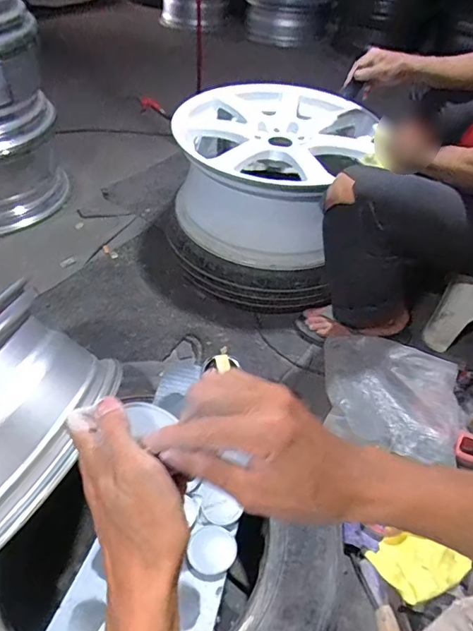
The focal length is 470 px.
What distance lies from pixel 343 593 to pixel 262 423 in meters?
0.582

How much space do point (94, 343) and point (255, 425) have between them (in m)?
0.832

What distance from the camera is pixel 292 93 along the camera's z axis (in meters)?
1.136

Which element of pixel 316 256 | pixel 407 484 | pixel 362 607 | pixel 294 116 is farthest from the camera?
pixel 294 116

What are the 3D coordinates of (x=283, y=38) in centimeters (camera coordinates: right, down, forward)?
(23.7, -139.8, 237.6)

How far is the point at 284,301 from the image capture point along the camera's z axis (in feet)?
3.516

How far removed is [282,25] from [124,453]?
8.255 feet

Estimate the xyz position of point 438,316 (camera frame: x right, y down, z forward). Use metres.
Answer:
(0.434, 0.002, 1.015)

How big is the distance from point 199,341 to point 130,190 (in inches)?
24.81

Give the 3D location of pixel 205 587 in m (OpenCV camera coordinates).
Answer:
(-0.037, 0.330, 0.571)

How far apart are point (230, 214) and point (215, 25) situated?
188.2cm

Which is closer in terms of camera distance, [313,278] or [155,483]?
[155,483]

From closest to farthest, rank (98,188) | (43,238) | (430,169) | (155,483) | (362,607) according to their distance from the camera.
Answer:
(155,483)
(362,607)
(430,169)
(43,238)
(98,188)

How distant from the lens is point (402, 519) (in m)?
0.312

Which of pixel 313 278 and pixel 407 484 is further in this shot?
pixel 313 278

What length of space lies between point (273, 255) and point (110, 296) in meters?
0.404

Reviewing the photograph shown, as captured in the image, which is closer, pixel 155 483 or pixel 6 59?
pixel 155 483

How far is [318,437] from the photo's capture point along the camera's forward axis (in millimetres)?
309

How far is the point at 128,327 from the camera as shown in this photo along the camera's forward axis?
1078mm

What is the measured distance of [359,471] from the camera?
0.311 meters

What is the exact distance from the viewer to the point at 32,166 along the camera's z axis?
1.326 metres

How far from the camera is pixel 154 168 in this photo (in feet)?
4.994

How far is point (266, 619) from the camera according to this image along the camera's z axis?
0.551 m
